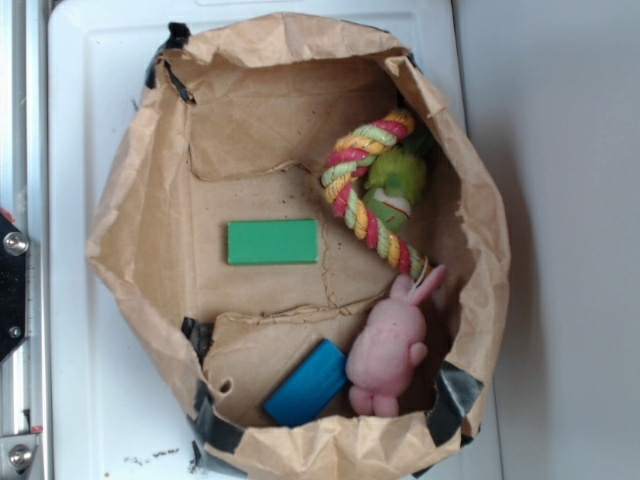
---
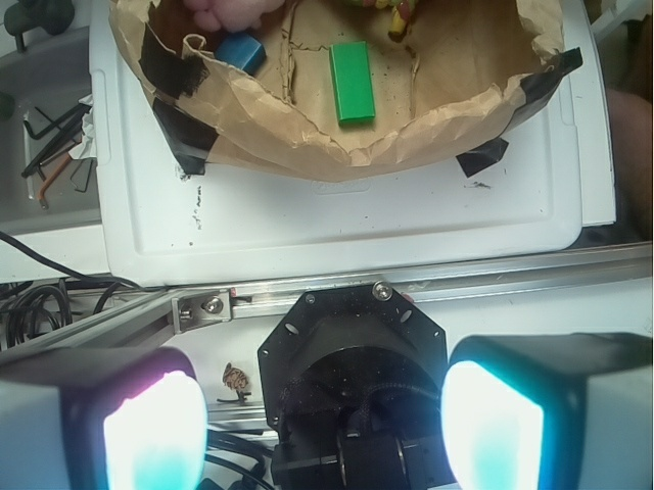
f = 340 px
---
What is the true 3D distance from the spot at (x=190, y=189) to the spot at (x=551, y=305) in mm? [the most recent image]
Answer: 328
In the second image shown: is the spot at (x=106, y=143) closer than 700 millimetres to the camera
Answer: yes
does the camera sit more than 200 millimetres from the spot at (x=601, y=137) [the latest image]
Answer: yes
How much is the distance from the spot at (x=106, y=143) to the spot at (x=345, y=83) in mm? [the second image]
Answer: 208
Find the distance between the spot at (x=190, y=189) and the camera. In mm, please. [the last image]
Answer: 286
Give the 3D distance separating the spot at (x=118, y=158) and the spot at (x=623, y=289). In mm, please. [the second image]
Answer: 463
